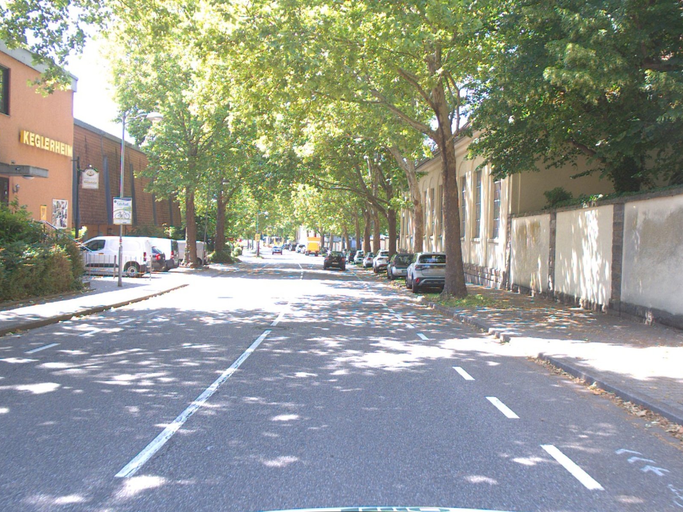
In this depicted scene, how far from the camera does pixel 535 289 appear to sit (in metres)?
24.0

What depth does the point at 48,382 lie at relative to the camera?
8058 millimetres

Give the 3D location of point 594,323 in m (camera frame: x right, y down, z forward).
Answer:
(5.27, 1.33, 14.22)

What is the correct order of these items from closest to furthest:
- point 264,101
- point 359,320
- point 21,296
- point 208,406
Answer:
point 208,406, point 359,320, point 21,296, point 264,101

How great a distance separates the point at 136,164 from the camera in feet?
162

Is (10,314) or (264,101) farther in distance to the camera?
(264,101)

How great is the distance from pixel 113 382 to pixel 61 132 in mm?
21878

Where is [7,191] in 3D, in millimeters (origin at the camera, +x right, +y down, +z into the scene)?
(-10911, -2009, 22820)

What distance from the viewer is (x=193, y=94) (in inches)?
849

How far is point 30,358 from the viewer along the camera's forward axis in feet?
31.8

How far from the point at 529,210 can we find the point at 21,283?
54.8 ft

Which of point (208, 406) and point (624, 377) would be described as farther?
point (624, 377)

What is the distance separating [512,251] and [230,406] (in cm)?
2206

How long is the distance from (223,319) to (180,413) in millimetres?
8618

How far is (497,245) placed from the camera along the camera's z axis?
1192 inches

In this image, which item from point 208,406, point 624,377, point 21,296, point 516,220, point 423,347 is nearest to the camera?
point 208,406

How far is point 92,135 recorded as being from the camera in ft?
131

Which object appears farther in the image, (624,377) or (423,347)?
(423,347)

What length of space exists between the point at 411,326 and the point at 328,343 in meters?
3.42

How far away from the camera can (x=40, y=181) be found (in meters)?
25.3

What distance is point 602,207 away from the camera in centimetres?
1760

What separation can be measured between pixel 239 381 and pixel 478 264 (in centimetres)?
2636

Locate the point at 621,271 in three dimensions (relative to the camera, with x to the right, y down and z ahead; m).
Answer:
(6.67, 0.35, 16.28)
